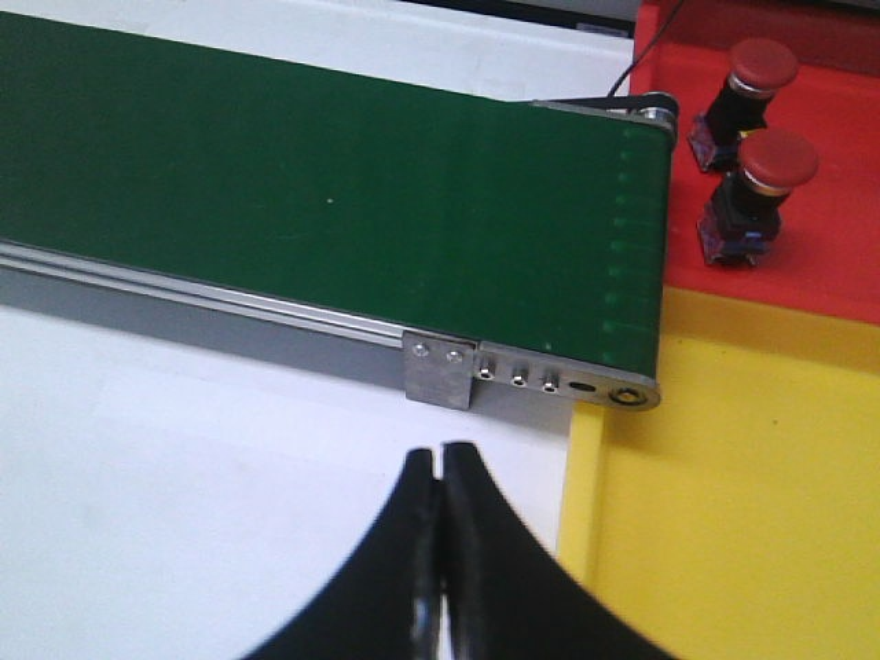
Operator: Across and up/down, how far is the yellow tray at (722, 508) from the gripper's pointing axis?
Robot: Right 0.133 meters, then down 0.130 meters.
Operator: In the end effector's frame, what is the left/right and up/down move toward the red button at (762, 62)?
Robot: Right 0.177 meters, then up 0.069 meters.
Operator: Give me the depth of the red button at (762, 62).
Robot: 0.380 meters.
